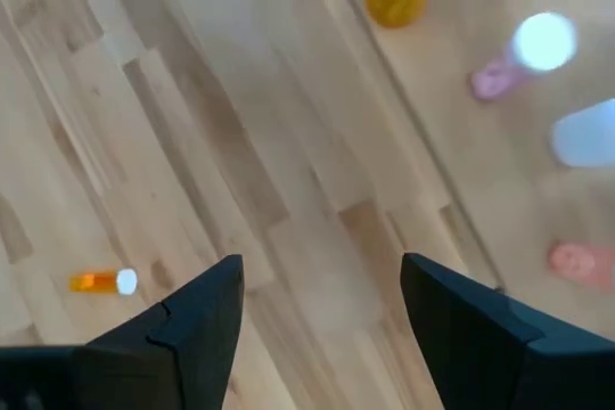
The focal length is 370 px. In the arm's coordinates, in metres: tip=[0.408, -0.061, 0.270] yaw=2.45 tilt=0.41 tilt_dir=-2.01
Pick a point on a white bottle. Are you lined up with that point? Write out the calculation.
White bottle: at (600, 138)
Going straight down, the gripper lands at: (332, 233)
Error right in the picture ≈ 0.138 m
Error up in the picture ≈ 0.056 m
Picture right, in the arm's axes = (cos(yaw), sin(yaw)) = (cos(2.45), sin(2.45)) = (-0.770, 0.638)
Picture up, in the arm's axes = (-sin(yaw), cos(yaw)) = (-0.638, -0.770)
Move = error right × picture right + error up × picture up = 0.138 × (-0.770, 0.638) + 0.056 × (-0.638, -0.770) = (-0.142, 0.045) m
Goal = tip + move = (0.408, -0.061) + (-0.142, 0.045) = (0.266, -0.016) m
Length of the move = √((-0.142)² + 0.045²) = 0.149 m
Lined up (within 0.02 m)? 0.149 ≥ 0.02, so no
